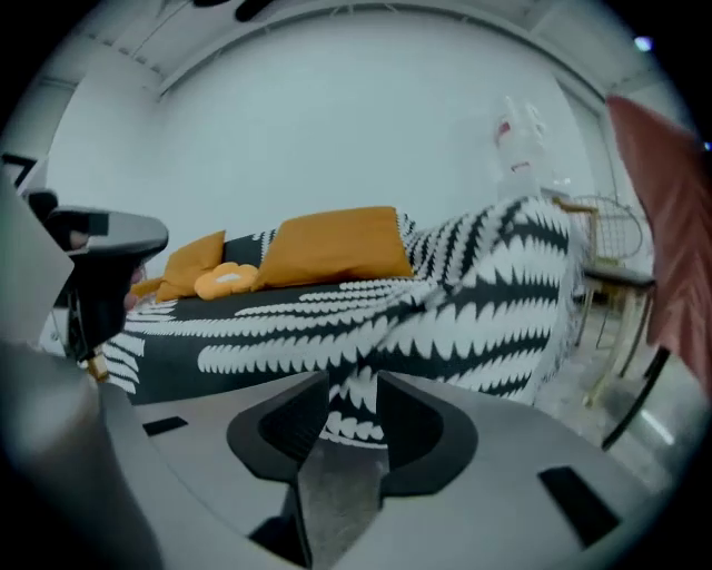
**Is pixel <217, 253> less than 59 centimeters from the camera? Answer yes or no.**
No

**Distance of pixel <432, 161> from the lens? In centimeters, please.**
68.0 centimeters

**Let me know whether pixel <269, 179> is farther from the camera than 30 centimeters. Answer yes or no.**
Yes

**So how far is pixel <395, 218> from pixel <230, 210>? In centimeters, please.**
90.4 centimeters

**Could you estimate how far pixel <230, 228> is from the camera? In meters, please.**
0.824 meters

